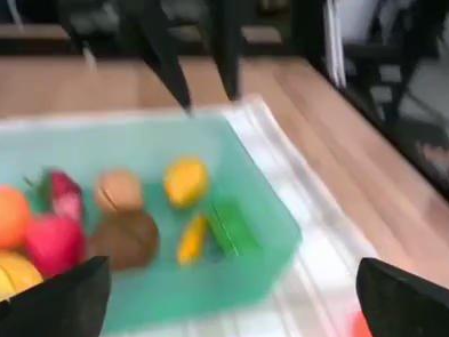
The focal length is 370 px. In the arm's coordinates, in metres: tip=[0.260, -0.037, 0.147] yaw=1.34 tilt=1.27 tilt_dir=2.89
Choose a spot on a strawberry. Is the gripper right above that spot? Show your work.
Strawberry: pixel (55, 243)
Spot straight below the gripper: below the image
Offset right in the image ≈ -0.109 m
Offset up in the image ≈ 0.120 m
Image right, in the arm's axes = (cos(yaw), sin(yaw)) = (cos(1.34), sin(1.34)) = (0.229, 0.973)
Image up, in the arm's axes = (-sin(yaw), cos(yaw)) = (-0.973, 0.229)
Move = offset right × image right + offset up × image up = -0.109 × (0.229, 0.973) + 0.120 × (-0.973, 0.229) = (-0.142, -0.079) m
Goal = tip + move = (0.260, -0.037) + (-0.142, -0.079) = (0.118, -0.116) m
Distance to move = √((-0.142)² + (-0.079)²) = 0.162 m
Lined up (within 0.02 m)? 0.162 ≥ 0.02, so no
